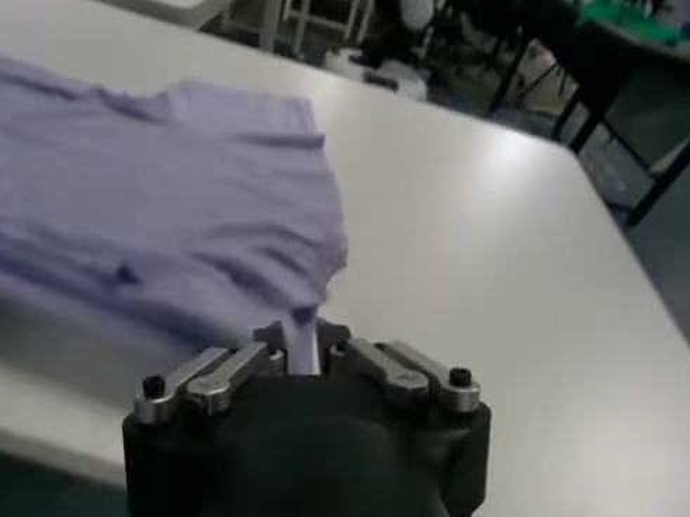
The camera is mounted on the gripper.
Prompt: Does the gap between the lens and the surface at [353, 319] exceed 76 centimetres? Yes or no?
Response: No

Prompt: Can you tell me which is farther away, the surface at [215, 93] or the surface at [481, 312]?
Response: The surface at [215, 93]

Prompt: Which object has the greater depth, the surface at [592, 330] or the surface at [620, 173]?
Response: The surface at [620, 173]

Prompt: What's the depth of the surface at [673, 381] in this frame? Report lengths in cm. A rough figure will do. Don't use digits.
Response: Thirty-seven centimetres

